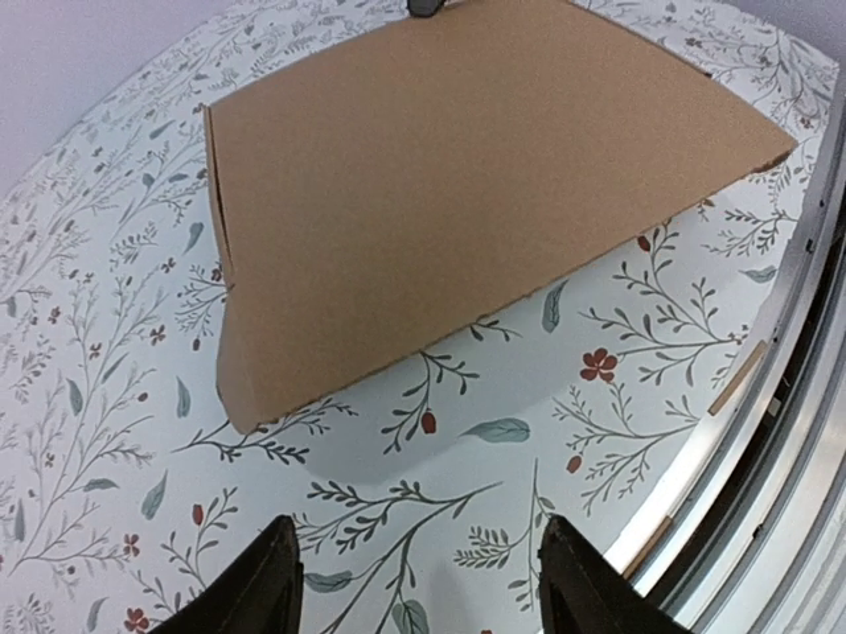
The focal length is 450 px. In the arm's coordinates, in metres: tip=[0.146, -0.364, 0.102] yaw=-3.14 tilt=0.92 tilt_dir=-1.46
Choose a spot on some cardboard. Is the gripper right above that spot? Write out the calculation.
Cardboard: pixel (427, 171)
Spot straight below the gripper: (454, 535)
Gap right in the picture ≈ -0.002 m
Gap up in the picture ≈ 0.140 m
Picture right, in the arm's axes = (cos(yaw), sin(yaw)) = (cos(-3.14), sin(-3.14)) = (-1.000, -0.002)
Picture up, in the arm's axes = (-sin(yaw), cos(yaw)) = (0.002, -1.000)
Move = gap right × picture right + gap up × picture up = -0.002 × (-1.000, -0.002) + 0.140 × (0.002, -1.000) = (0.002, -0.140) m
Goal = tip + move = (0.146, -0.364) + (0.002, -0.140) = (0.148, -0.504) m
Length of the move = √(0.002² + (-0.140)²) = 0.140 m
Lined up (within 0.02 m)? 0.140 ≥ 0.02, so no
